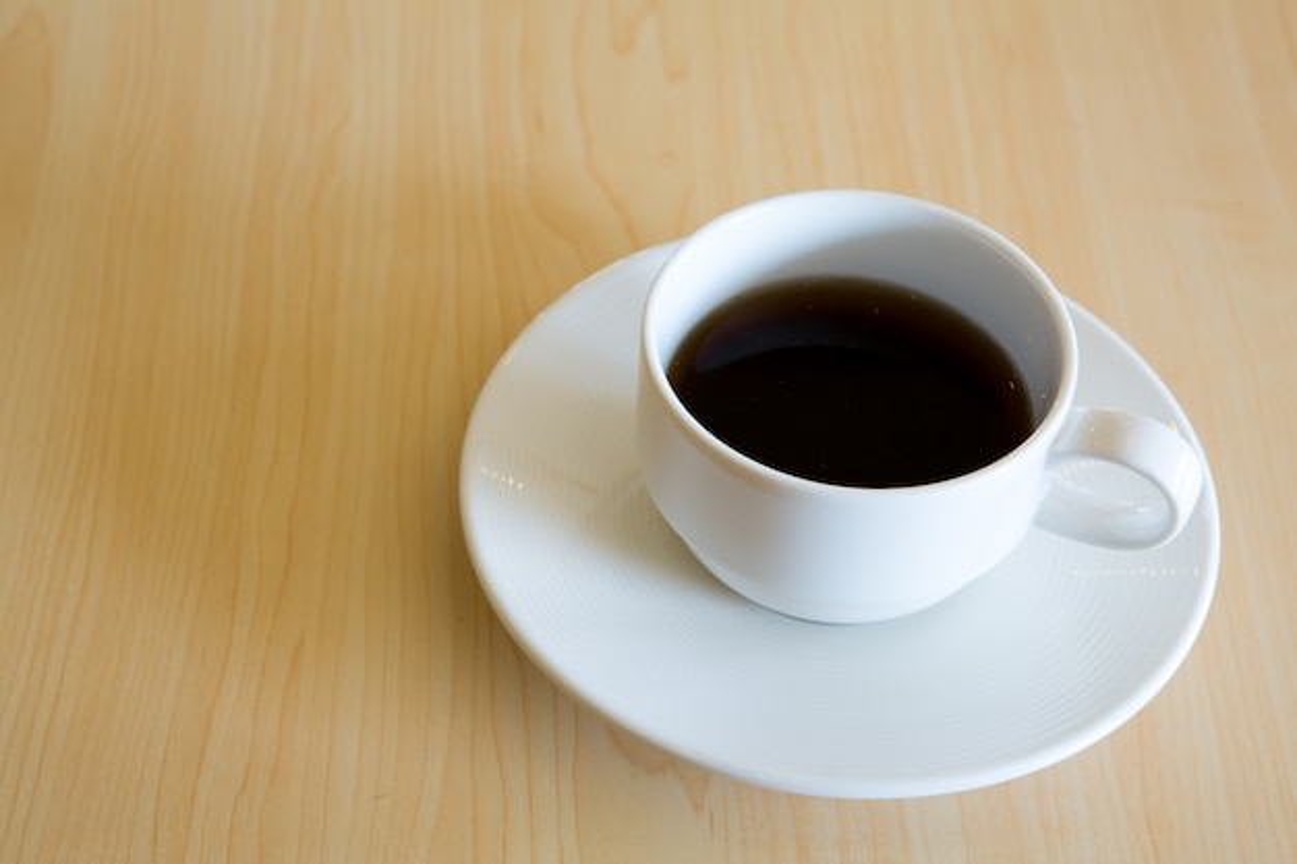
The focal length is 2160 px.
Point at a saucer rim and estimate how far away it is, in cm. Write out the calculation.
Position in the image: (819, 782)
Endpoints: (465, 533), (1186, 651)
Size in the image = √((1186 - 465)² + (651 - 533)²) = 731 px
True size ≈ 13.2 cm
Distance = focal length · true size / size in the image = 2160 · 13.2 / 731 = 39.0 cm
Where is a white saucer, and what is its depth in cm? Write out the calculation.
Position in the image: (784, 670)
Endpoints: (460, 496), (1157, 688)
Size in the image = √((1157 - 460)² + (688 - 496)²) = 723 px
True size ≈ 13.8 cm
Distance = focal length · true size / size in the image = 2160 · 13.8 / 723 = 41.2 cm
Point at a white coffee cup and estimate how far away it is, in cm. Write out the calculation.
Position in the image: (889, 523)
Endpoints: (641, 357), (1196, 498)
Size in the image = √((1196 - 641)² + (498 - 357)²) = 573 px
True size ≈ 10.7 cm
Distance = focal length · true size / size in the image = 2160 · 10.7 / 573 = 40.3 cm
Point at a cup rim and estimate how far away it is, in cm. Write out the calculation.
Position in the image: (840, 487)
Endpoints: (641, 347), (1076, 351)
Size in the image = √((1076 - 641)² + (351 - 347)²) = 435 px
True size ≈ 8.0 cm
Distance = focal length · true size / size in the image = 2160 · 8.0 / 435 = 39.7 cm
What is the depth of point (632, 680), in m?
0.400
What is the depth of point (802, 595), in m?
0.404
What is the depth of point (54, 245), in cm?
50.2
